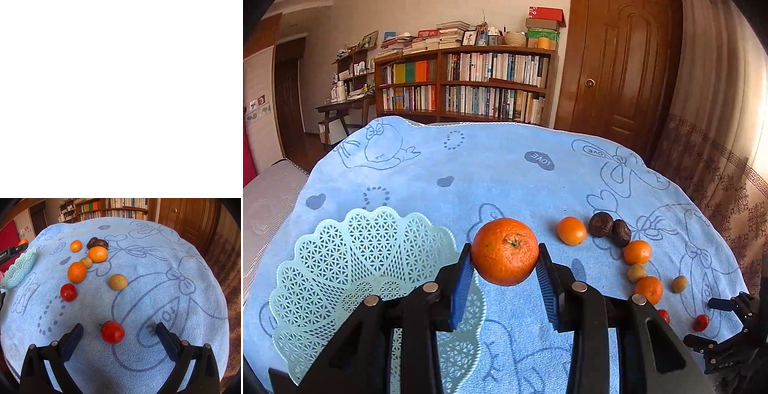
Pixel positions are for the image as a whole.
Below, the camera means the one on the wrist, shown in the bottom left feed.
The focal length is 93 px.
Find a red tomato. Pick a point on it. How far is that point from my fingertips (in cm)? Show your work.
Where the fingertips would meet: pixel (120, 322), depth: about 12.9 cm
Red tomato: pixel (112, 332), depth: about 9.5 cm
Ahead = object depth - fingertip depth = 9.5 - 12.9 = -3.4 cm
Right of the fingertips: about -0.9 cm
Down from the fingertips: about 0.1 cm
Total distance = sqrt(ahead^2 + right^2 + down^2) = sqrt((-3.4)^2 + (-0.9)^2 + 0.1^2) = 3.5 cm
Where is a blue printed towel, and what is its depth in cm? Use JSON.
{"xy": [150, 266], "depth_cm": 18.1}
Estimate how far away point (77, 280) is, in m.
0.147
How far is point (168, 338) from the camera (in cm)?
7.5
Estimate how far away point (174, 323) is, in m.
0.111
